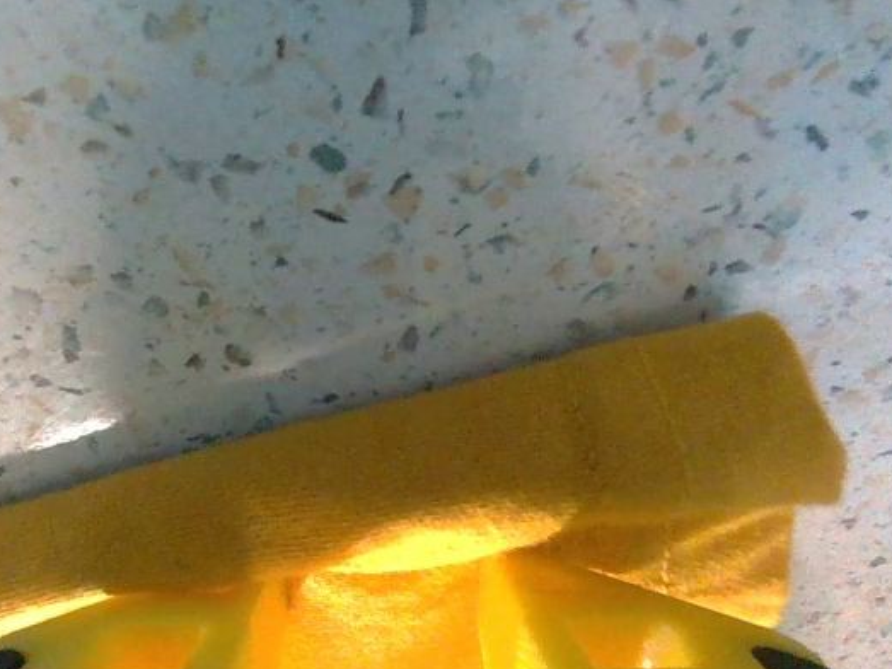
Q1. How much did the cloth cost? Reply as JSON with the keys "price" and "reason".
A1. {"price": null, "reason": "The photo doesn't show what the cloth cost, so I can't tell."}

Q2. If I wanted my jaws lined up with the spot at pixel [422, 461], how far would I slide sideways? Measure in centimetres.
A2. Right by 0.4 centimeters

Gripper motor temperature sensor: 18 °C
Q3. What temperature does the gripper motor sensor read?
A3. The gripper motor temperature sensor reads 18 °C.

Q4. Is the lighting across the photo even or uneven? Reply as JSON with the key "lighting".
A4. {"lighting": "uneven"}

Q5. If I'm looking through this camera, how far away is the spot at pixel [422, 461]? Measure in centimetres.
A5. 7.6 centimeters

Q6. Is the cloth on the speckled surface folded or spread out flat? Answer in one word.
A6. Folded

